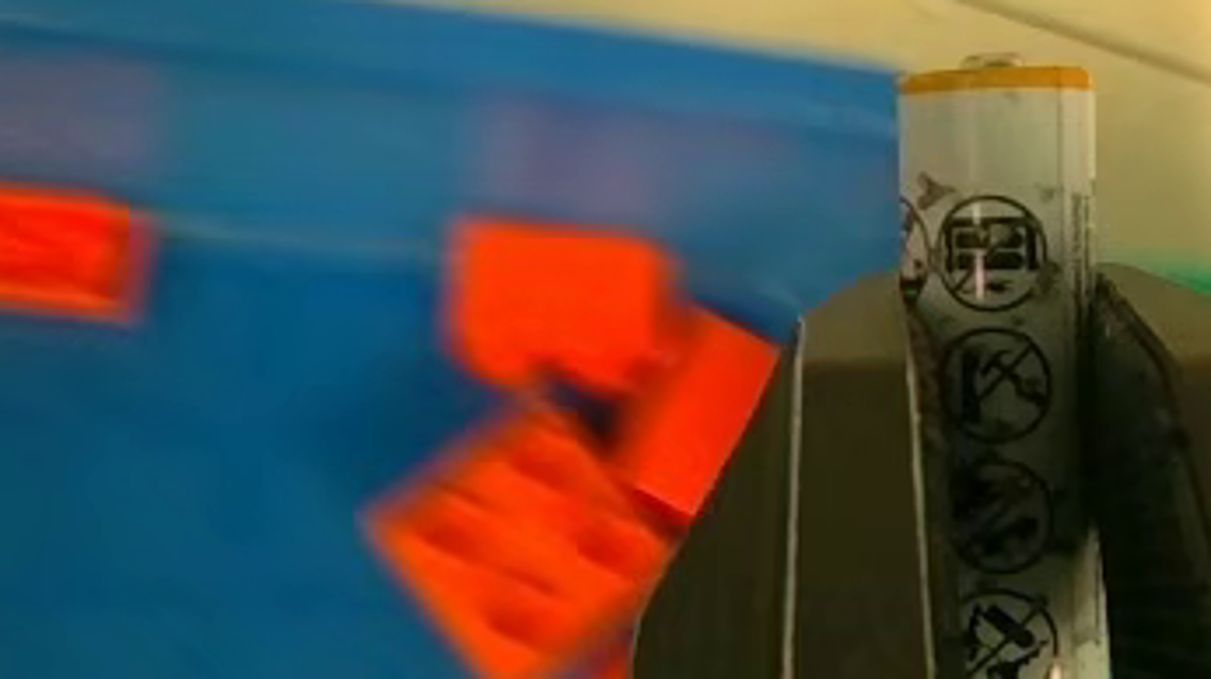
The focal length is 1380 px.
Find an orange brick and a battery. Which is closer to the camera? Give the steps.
Orange brick: pixel (526, 551), depth ≈ 20.8 cm
Battery: pixel (999, 131), depth ≈ 9.1 cm
Compare the depths: 9.1 < 20.8
Closer to the camera: battery
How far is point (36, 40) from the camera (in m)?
0.209
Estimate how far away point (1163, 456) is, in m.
0.074
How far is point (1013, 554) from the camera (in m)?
0.091
